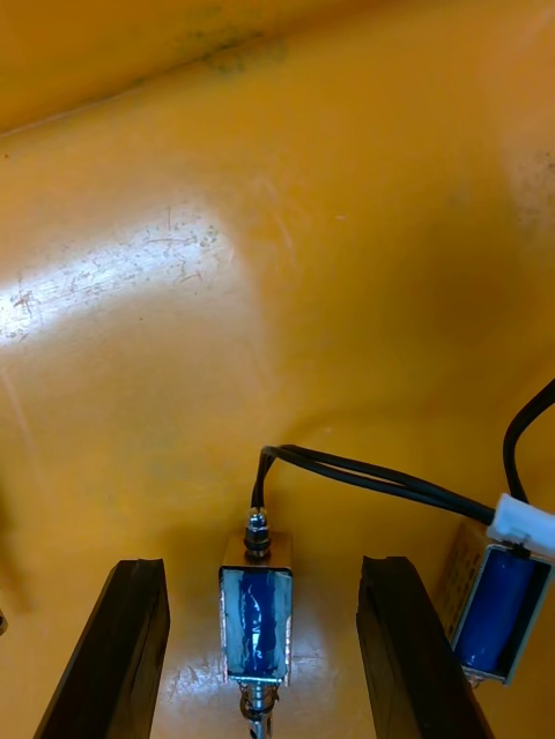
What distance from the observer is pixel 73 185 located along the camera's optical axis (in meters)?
0.104

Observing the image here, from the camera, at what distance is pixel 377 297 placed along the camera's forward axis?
4.10 inches

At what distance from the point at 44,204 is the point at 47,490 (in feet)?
0.227

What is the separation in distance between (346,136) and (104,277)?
0.064 meters

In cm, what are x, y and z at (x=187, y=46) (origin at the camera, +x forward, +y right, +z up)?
(9.5, -1.7, 6.6)

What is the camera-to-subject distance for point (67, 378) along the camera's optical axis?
109 millimetres

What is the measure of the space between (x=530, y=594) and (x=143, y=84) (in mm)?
139

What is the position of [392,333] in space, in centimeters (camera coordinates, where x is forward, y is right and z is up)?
(10.5, 2.9, 0.6)

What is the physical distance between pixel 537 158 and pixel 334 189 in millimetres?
45

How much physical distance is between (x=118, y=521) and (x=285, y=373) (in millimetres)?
56

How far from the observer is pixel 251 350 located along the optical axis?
10.7cm

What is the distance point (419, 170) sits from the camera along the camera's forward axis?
101mm

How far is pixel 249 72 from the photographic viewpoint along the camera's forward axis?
0.100 m

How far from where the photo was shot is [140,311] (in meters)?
0.107

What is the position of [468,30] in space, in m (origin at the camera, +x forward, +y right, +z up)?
(0.097, 0.044, 0.071)

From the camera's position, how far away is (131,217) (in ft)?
0.343

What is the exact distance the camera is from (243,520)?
0.111 metres

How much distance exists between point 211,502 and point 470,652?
6.6 centimetres
